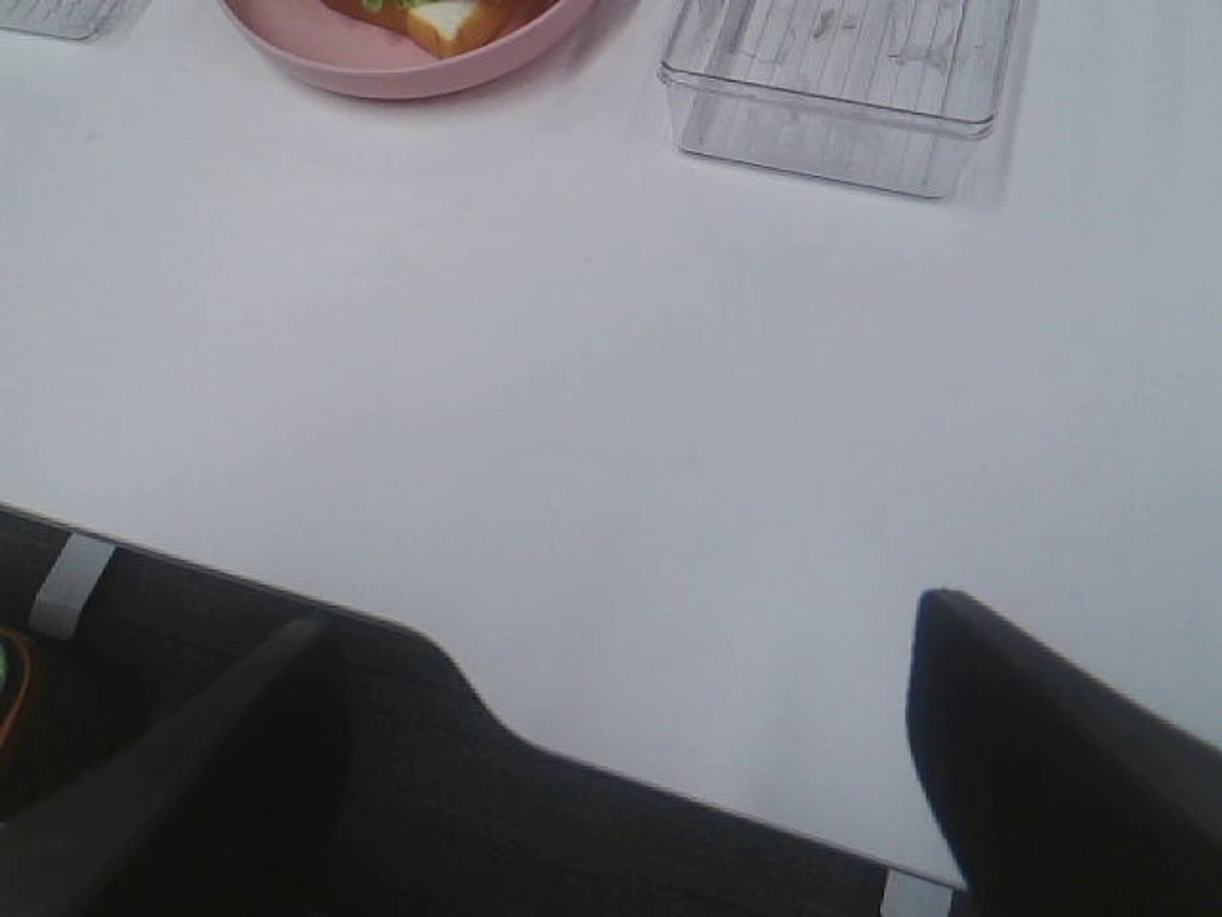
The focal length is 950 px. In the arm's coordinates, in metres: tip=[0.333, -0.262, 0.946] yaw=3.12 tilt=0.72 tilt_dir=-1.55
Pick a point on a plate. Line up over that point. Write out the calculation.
Plate: at (340, 56)
Spot straight below the gripper: (621, 736)
Gap right in the picture ≈ -0.131 m
Gap up in the picture ≈ 0.310 m
Picture right, in the arm's axes = (cos(yaw), sin(yaw)) = (cos(3.12), sin(3.12)) = (-1.000, 0.022)
Picture up, in the arm's axes = (-sin(yaw), cos(yaw)) = (-0.022, -1.000)
Move = gap right × picture right + gap up × picture up = -0.131 × (-1.000, 0.022) + 0.310 × (-0.022, -1.000) = (0.124, -0.313) m
Goal = tip + move = (0.333, -0.262) + (0.124, -0.313) = (0.457, -0.575) m
Length of the move = √(0.124² + (-0.313)²) = 0.337 m
Lined up before moving (within 0.02 m)? 0.337 ≥ 0.02, so no
